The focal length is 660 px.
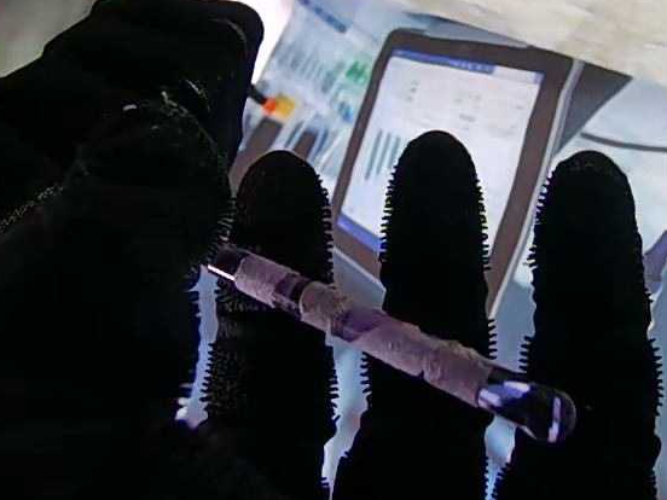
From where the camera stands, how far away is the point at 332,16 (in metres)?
1.14

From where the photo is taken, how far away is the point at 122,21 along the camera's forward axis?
18.1 cm

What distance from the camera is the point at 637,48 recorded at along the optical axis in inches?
20.82

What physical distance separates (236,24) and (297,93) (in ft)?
3.32

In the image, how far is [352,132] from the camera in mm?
1032

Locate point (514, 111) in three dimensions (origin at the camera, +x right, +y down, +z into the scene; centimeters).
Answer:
(22.6, -17.2, 79.4)

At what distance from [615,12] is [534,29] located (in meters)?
0.18

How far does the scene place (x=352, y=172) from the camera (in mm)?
1002

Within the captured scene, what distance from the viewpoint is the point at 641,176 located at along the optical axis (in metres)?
0.64

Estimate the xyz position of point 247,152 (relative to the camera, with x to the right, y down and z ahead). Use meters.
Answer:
(-0.152, -0.178, 1.218)

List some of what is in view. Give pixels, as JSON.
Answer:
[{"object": "rod", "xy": [388, 342]}]

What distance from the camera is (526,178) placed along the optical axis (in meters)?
0.75

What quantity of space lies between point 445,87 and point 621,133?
293 mm

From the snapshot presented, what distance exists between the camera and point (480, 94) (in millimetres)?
847

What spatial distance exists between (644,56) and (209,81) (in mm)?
487
